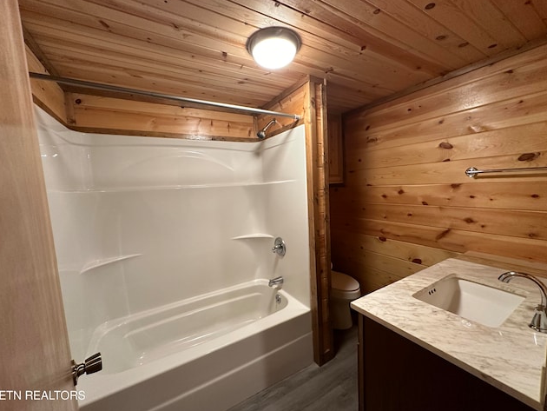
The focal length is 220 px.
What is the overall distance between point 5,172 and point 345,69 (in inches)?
66.5

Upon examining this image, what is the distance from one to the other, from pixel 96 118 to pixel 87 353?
160 centimetres

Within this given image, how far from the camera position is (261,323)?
1532mm

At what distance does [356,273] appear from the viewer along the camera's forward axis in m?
2.43

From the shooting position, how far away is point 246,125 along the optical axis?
2.29 metres

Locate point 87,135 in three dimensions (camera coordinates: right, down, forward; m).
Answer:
(-1.37, -0.52, 1.65)

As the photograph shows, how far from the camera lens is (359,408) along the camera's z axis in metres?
1.04

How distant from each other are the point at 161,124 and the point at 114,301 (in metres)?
1.47

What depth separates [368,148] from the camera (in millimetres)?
2177

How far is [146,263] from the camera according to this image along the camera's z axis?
6.10ft

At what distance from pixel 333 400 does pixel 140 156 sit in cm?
225

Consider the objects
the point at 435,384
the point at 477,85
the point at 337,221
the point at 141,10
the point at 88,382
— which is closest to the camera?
the point at 435,384

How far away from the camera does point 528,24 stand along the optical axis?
1.11 m

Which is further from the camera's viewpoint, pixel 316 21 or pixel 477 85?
pixel 477 85

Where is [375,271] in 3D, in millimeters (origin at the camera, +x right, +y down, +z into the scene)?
(1027, 663, 2219)

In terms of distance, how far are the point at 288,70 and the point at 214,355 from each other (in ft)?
6.03

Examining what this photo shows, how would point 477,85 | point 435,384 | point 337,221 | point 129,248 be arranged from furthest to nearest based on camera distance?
point 337,221 → point 129,248 → point 477,85 → point 435,384

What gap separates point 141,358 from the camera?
5.50ft

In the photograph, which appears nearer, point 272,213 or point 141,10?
point 141,10

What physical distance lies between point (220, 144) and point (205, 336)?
1745mm

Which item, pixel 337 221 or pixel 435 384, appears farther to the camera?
pixel 337 221

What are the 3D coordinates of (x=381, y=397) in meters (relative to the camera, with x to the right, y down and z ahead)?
(0.46, 0.82, 0.95)

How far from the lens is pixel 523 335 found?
0.77 meters
